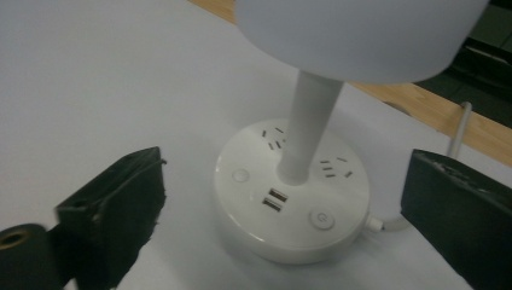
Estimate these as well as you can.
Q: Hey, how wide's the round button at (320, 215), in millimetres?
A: approximately 16 millimetres
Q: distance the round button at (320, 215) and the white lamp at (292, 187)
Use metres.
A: approximately 0.027 metres
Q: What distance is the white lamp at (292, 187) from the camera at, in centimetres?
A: approximately 18.7 centimetres
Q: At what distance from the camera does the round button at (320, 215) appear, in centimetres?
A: approximately 17.4 centimetres
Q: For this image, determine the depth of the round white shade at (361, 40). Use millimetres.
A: approximately 84 millimetres
